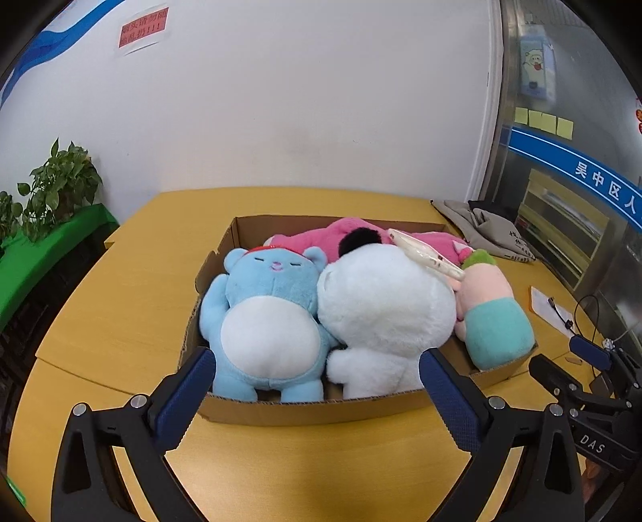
depth at the spot at <491, 353>:
0.236 m
depth at the spot at <357, 342>:
0.240 m
depth at the spot at <343, 444>:
0.221 m
depth at the spot at <360, 478>:
0.189 m
depth at the spot at <434, 323>:
0.222 m
depth at the spot at <494, 131>:
0.714 m
lens-to-spot at <466, 307> distance:
0.302 m
Euclidean the spot at <360, 478>–the spot at <491, 353>:
0.209 m
